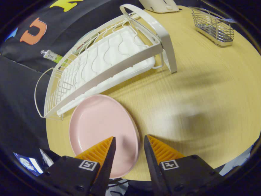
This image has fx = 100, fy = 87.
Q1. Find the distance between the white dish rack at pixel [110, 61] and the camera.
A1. 25 cm

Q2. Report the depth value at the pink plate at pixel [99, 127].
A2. 18 cm

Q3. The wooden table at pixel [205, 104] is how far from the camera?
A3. 11 cm

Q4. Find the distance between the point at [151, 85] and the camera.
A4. 16 cm

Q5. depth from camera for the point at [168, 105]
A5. 14 cm

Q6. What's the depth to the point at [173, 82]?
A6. 15 cm

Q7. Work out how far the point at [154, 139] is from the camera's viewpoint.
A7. 12 cm

